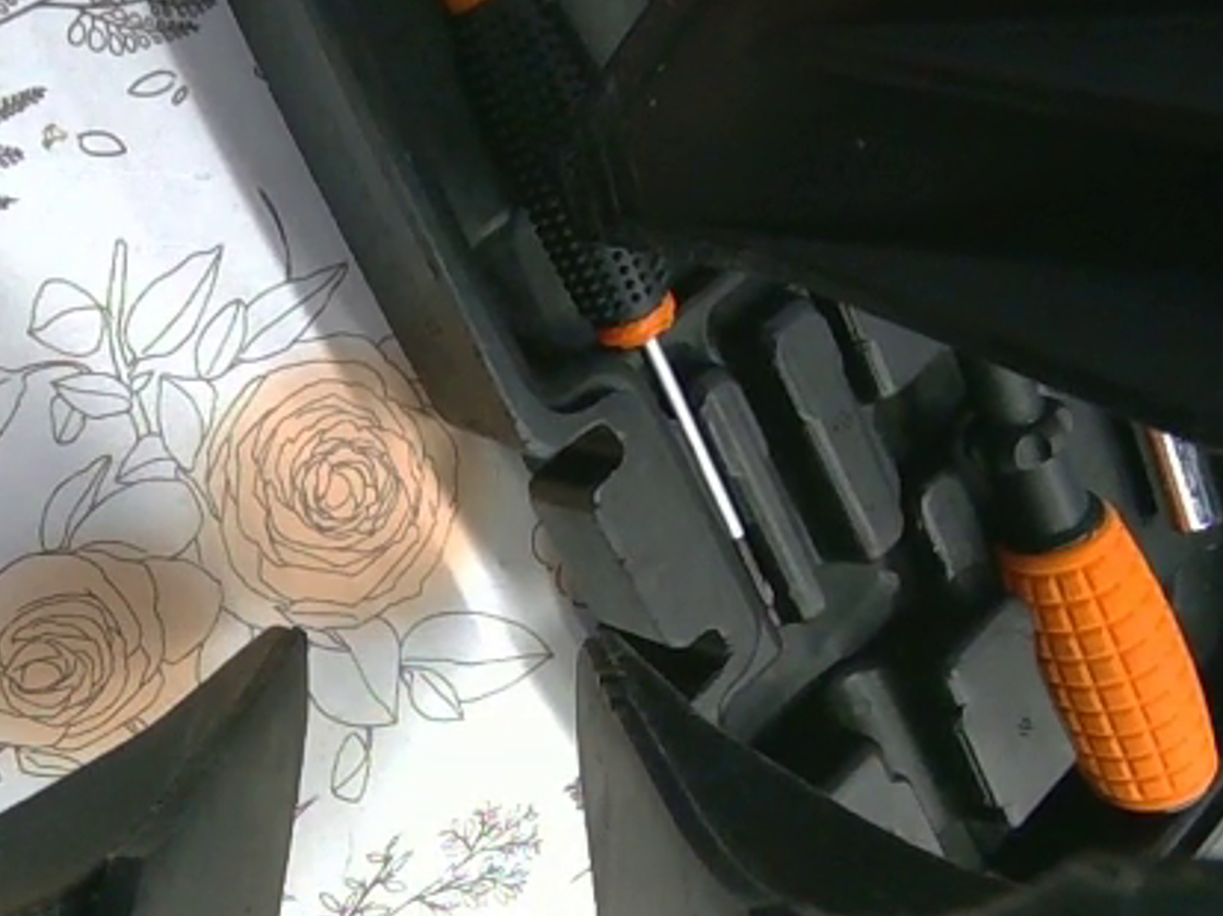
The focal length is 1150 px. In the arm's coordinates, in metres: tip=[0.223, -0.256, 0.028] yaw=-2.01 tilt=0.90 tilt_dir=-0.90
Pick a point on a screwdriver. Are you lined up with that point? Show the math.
Screwdriver: pixel (1112, 642)
Where the gripper would land if it went straight down: (374, 628)
Error right in the image ≈ 0.125 m
Error up in the image ≈ -0.010 m
Image right, in the arm's axes = (cos(yaw), sin(yaw)) = (cos(-2.01), sin(-2.01)) = (-0.425, -0.905)
Image up, in the arm's axes = (-sin(yaw), cos(yaw)) = (0.905, -0.425)
Move = error right × image right + error up × image up = 0.125 × (-0.425, -0.905) + (-0.010) × (0.905, -0.425) = (-0.062, -0.109) m
Goal = tip + move = (0.223, -0.256) + (-0.062, -0.109) = (0.161, -0.365) m
Length of the move = √((-0.062)² + (-0.109)²) = 0.125 m
Lined up (within 0.02 m)? 0.125 ≥ 0.02, so no
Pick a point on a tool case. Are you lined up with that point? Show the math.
Tool case: pixel (887, 684)
Where the gripper would land if it went straight down: (374, 628)
Error right in the image ≈ 0.087 m
Error up in the image ≈ -0.016 m
Image right, in the arm's axes = (cos(yaw), sin(yaw)) = (cos(-2.01), sin(-2.01)) = (-0.425, -0.905)
Image up, in the arm's axes = (-sin(yaw), cos(yaw)) = (0.905, -0.425)
Move = error right × image right + error up × image up = 0.087 × (-0.425, -0.905) + (-0.016) × (0.905, -0.425) = (-0.051, -0.072) m
Goal = tip + move = (0.223, -0.256) + (-0.051, -0.072) = (0.172, -0.328) m
Length of the move = √((-0.051)² + (-0.072)²) = 0.088 m
Lined up (within 0.02 m)? 0.088 ≥ 0.02, so no
